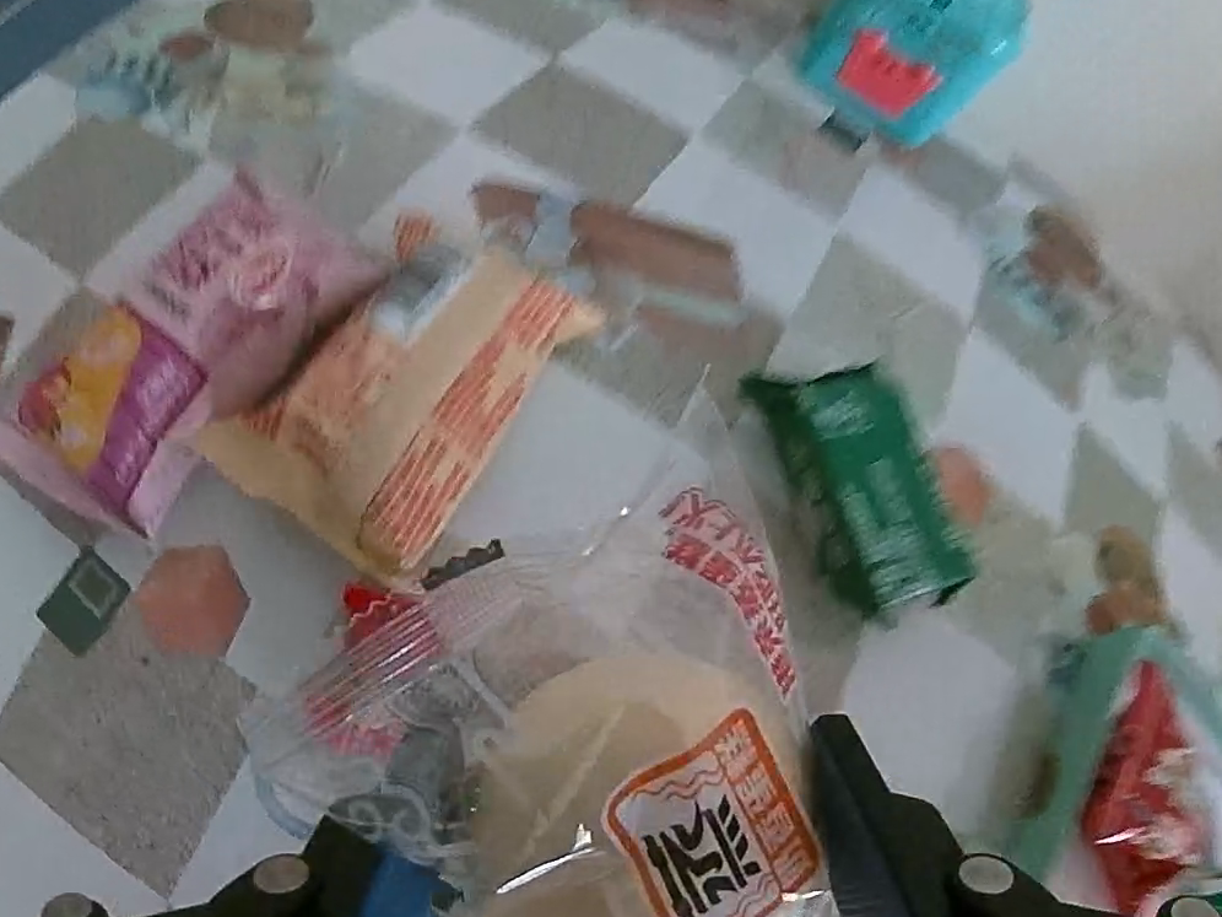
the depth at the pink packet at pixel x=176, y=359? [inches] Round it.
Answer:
6
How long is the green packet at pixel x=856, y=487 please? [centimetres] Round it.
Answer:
7
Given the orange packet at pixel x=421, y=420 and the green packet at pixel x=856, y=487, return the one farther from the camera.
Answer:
green packet
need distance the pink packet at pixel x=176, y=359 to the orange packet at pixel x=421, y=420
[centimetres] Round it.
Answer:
6
